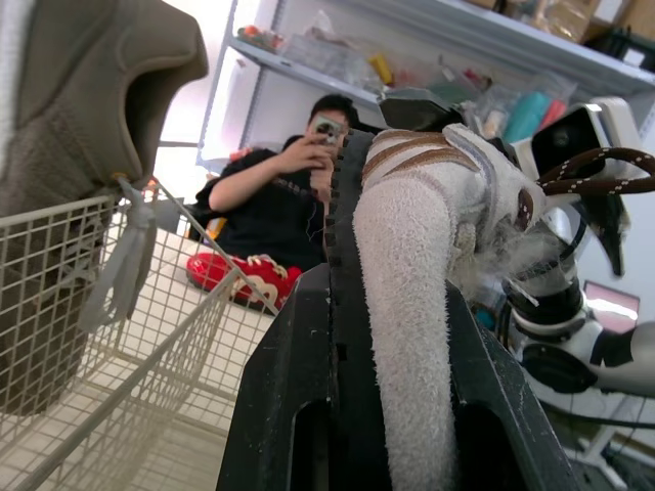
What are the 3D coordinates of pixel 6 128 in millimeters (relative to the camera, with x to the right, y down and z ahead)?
(-156, -55, 192)

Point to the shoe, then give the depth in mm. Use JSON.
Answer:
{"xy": [409, 266], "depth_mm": 62}

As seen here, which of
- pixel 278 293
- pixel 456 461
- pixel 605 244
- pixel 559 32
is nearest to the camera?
pixel 456 461

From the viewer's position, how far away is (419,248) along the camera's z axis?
0.064 meters

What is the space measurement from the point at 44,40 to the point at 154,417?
0.252m

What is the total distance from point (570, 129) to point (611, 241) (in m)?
0.071

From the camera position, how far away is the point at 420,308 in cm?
6.0

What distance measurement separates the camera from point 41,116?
0.186 metres

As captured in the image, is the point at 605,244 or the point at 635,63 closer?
the point at 605,244

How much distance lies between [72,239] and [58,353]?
0.090m

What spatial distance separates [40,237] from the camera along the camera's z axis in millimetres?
195

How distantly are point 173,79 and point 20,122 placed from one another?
0.253ft

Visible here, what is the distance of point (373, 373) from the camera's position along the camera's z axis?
6.1cm

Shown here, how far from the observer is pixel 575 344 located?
359 mm

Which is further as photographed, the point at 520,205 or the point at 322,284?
the point at 520,205

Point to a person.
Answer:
(277, 194)

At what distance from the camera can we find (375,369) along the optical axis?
0.203 feet

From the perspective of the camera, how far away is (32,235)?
0.618 ft

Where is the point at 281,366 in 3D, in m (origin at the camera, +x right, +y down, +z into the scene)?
(-0.007, 0.019, 0.062)
